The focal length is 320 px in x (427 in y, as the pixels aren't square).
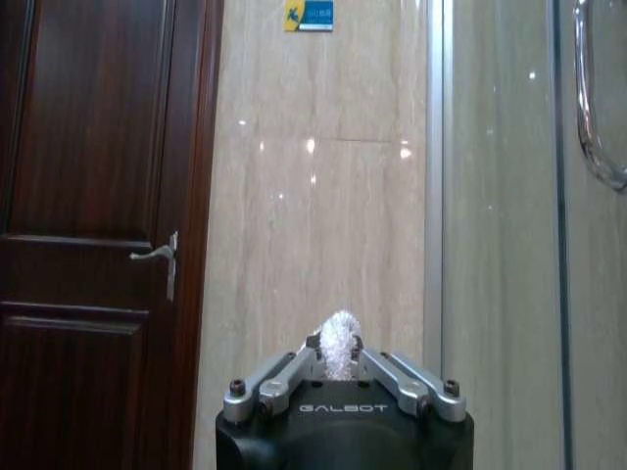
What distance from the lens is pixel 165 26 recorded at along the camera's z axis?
0.92 m

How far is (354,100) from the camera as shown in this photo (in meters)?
0.78

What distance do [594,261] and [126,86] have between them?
1.07 metres

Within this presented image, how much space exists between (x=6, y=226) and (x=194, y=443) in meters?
0.72

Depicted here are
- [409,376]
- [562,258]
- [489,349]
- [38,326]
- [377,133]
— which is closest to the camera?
[409,376]

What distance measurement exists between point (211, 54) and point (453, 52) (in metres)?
0.58

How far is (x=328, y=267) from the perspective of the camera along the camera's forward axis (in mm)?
737

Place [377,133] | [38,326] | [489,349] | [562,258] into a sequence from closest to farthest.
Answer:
[562,258]
[489,349]
[377,133]
[38,326]

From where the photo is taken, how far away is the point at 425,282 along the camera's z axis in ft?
2.35

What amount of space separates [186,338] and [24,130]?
2.305 feet

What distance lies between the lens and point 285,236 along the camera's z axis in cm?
74.8

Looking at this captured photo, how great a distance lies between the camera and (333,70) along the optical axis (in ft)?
2.57

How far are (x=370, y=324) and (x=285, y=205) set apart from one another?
0.938ft

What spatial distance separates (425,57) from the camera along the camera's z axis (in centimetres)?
78.0

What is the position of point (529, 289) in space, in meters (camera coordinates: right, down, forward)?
(0.446, 0.080, 0.675)

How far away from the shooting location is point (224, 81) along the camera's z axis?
789mm

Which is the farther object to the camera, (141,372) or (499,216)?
(141,372)

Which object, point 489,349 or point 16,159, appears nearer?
point 489,349

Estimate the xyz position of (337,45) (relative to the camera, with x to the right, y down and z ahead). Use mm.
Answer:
(45, -360, 789)

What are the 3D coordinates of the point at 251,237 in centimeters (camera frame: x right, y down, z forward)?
(-16.0, -0.3, 75.1)

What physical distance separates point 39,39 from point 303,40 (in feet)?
2.61

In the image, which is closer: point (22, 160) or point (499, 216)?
point (499, 216)

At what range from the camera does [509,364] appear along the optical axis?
0.67 m
